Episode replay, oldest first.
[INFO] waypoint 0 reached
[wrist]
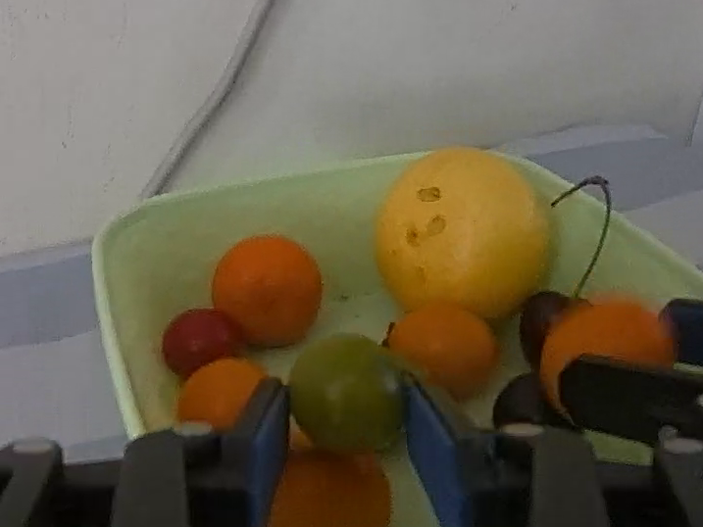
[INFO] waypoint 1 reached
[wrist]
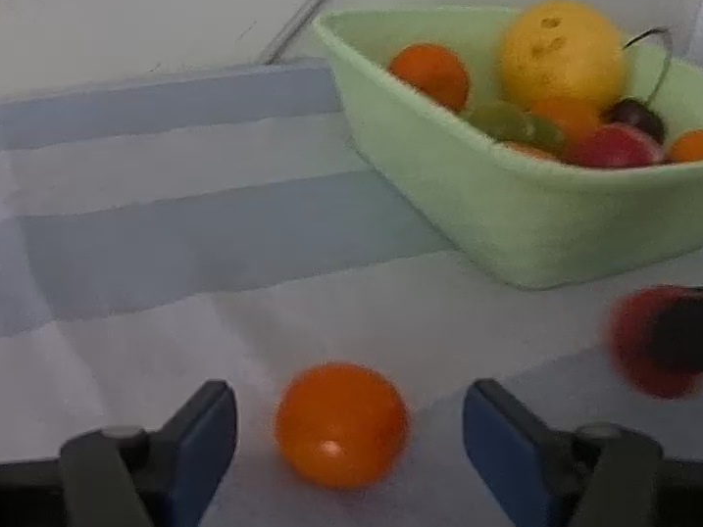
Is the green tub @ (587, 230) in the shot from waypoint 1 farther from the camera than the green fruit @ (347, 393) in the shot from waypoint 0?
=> Yes.
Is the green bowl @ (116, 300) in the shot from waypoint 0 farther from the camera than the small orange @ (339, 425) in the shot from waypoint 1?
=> Yes.
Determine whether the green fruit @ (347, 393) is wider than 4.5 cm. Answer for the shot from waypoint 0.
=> No.
